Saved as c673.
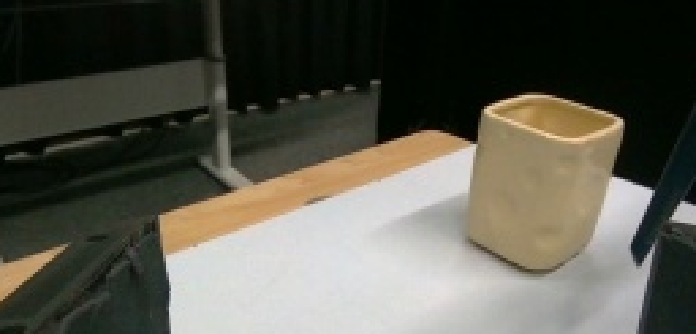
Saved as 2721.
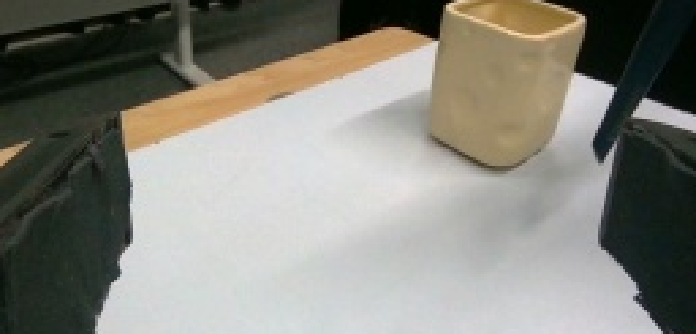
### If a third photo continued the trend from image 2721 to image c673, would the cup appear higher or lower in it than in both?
Lower.

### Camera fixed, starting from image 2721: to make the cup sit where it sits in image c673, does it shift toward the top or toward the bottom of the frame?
Toward the bottom.

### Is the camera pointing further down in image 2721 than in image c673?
Yes.

